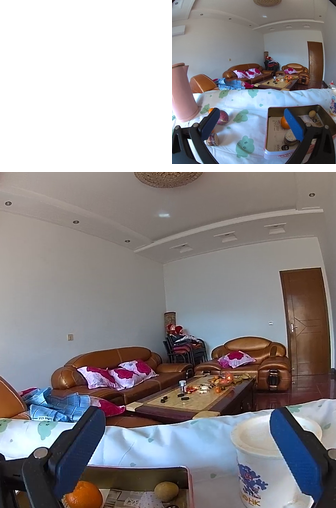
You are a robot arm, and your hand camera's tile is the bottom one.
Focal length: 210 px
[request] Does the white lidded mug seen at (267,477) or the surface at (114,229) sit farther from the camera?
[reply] My answer is the surface at (114,229).
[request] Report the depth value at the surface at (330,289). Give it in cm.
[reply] 306.5 cm, roughly.
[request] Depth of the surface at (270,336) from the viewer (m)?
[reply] Estimated at 3.805 m.
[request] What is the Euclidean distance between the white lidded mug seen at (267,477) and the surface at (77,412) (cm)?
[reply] Looks like 144.0 cm.
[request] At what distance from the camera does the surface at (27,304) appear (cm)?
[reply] Roughly 227.4 cm.
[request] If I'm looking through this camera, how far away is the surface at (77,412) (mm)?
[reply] 1333 mm.
